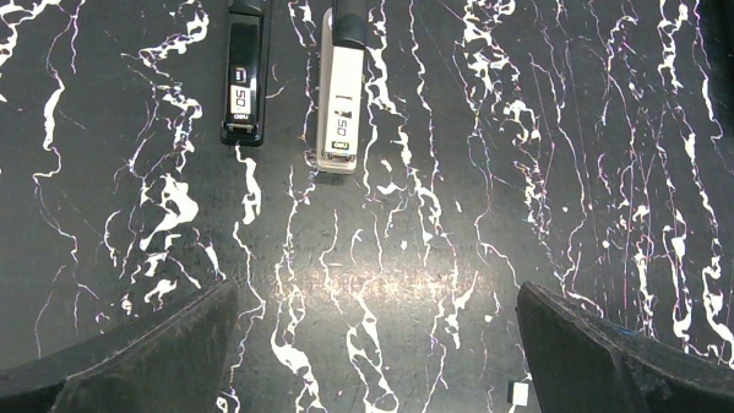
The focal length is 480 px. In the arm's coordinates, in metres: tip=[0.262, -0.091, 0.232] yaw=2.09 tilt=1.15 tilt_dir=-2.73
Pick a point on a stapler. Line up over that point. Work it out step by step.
Stapler: pixel (344, 26)
Going straight down, the gripper lands at: (306, 335)
Gap right in the image ≈ 0.012 m
Gap up in the image ≈ 0.224 m
Image right, in the arm's axes = (cos(yaw), sin(yaw)) = (cos(2.09), sin(2.09)) = (-0.496, 0.868)
Image up, in the arm's axes = (-sin(yaw), cos(yaw)) = (-0.868, -0.496)
Move = gap right × image right + gap up × image up = 0.012 × (-0.496, 0.868) + 0.224 × (-0.868, -0.496) = (-0.200, -0.101) m
New position = tip + move = (0.262, -0.091) + (-0.200, -0.101) = (0.062, -0.192) m
Distance to move = √((-0.200)² + (-0.101)²) = 0.224 m
Already lined up (within 0.02 m)? 0.224 ≥ 0.02, so no
